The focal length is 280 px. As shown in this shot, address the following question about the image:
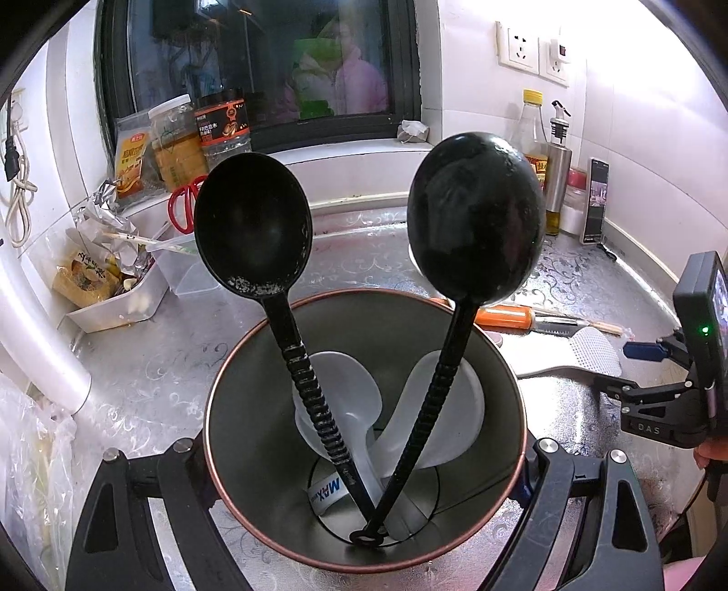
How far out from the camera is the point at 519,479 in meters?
0.065

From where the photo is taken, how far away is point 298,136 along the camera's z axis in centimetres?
40.7

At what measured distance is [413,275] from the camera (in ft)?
1.099

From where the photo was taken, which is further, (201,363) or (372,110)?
(372,110)

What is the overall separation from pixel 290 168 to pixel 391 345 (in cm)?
34.0

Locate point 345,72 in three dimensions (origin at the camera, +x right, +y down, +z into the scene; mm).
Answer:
(-32, -431, 365)

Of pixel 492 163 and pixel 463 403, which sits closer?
pixel 492 163

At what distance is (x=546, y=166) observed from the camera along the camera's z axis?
328 millimetres

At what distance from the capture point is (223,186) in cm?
7.3

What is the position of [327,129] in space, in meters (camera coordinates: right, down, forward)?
(-0.061, -0.317, 0.410)

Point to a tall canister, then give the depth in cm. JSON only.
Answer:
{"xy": [219, 387], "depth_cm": 8.8}

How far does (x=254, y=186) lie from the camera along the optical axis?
2.98 inches

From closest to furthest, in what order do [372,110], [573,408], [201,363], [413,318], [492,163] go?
[492,163], [413,318], [573,408], [201,363], [372,110]

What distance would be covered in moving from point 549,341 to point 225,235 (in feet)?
0.966

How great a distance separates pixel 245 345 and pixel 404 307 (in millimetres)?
66

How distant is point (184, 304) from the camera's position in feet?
1.062

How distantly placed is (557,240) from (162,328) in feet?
2.059

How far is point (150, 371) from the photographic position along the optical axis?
0.796ft
